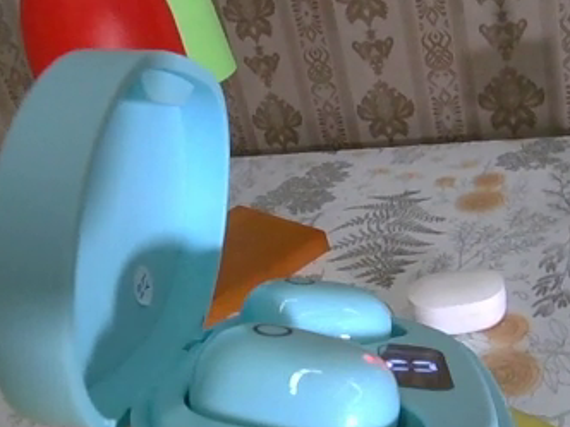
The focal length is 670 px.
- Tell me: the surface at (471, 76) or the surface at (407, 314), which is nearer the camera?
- The surface at (407, 314)
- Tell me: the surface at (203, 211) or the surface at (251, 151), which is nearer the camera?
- The surface at (203, 211)
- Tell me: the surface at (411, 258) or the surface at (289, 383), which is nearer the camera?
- The surface at (289, 383)
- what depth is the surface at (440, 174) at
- 622 millimeters
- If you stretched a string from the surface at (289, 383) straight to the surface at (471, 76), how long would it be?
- 686 millimeters
